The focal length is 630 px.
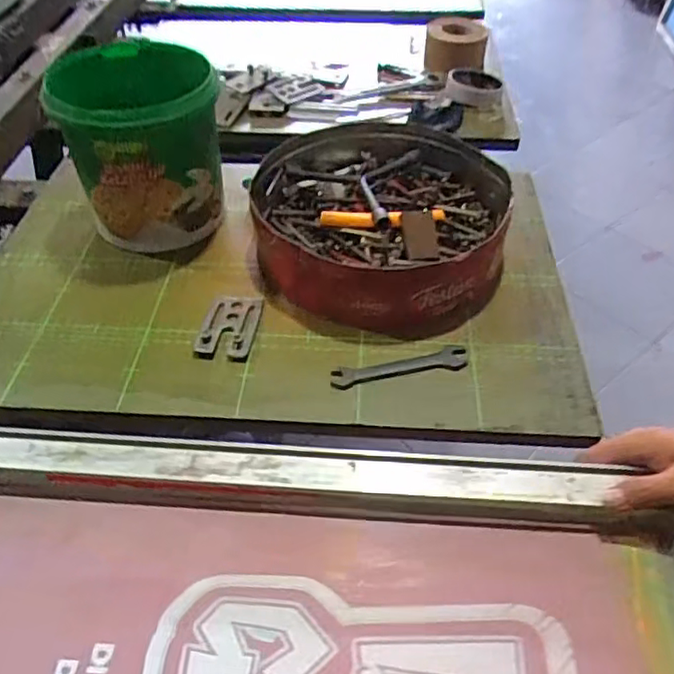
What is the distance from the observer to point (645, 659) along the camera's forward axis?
1.289 feet

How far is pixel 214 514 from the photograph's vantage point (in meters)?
0.458

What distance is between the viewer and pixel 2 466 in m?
0.459

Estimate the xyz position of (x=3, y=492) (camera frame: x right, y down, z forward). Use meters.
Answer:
(-0.249, 0.116, 0.469)

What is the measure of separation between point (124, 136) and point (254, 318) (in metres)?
0.204

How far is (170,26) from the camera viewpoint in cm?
113.6

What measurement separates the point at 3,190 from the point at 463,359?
1.968 feet

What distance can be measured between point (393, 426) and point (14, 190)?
0.573m

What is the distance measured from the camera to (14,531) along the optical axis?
455 mm

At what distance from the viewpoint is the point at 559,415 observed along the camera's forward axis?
1.716 feet

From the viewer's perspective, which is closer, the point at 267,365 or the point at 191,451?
the point at 191,451

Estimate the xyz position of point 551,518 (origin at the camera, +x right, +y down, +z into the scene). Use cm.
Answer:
(15.5, 13.1, 45.3)

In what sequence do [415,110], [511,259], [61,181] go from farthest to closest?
[415,110] → [61,181] → [511,259]

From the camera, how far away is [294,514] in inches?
18.02

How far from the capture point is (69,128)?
58.3cm

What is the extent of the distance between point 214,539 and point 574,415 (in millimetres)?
305

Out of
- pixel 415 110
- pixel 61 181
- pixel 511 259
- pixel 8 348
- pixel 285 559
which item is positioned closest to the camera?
pixel 285 559

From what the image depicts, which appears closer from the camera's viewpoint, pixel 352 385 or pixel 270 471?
pixel 270 471

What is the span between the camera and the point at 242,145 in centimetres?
87.4

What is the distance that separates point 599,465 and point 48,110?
56.1cm

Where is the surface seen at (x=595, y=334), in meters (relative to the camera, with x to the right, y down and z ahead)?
(0.741, -0.006, 1.798)

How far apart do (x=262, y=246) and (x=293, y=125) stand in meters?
0.322
